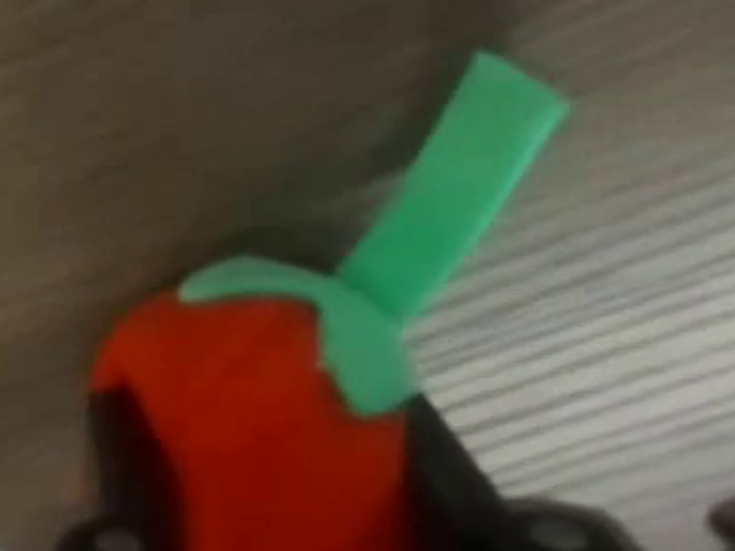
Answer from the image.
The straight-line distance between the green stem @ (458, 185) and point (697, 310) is 40 millimetres.
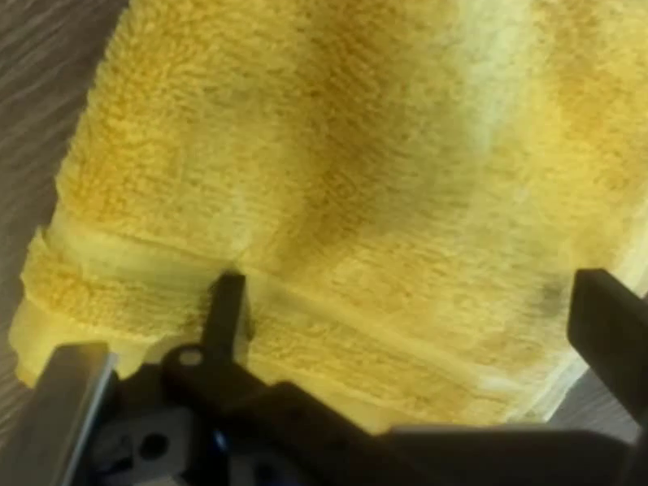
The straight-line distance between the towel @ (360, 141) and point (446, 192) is 25 millimetres.
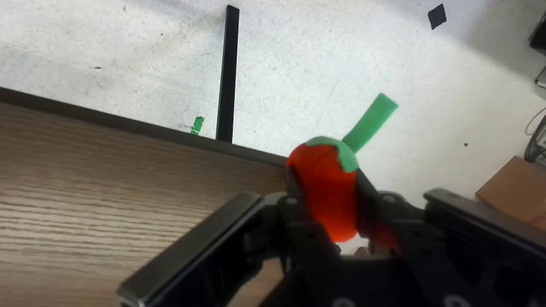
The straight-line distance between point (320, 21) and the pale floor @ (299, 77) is 147 millimetres.
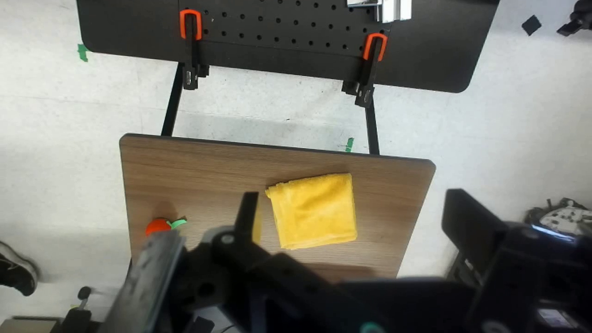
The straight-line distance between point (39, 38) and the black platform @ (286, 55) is 1120 millimetres.
